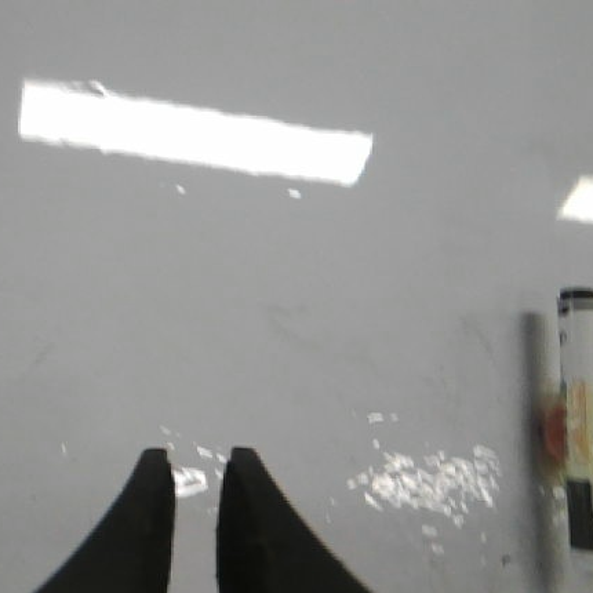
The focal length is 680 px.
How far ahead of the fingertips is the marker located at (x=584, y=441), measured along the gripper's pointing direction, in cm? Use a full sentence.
The marker located at (x=584, y=441) lies ahead of the gripper tips, along the gripper axis, by 14.7 cm.
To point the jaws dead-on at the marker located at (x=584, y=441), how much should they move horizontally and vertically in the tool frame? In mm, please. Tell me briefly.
Move the gripper 161 mm right and 82 mm down.
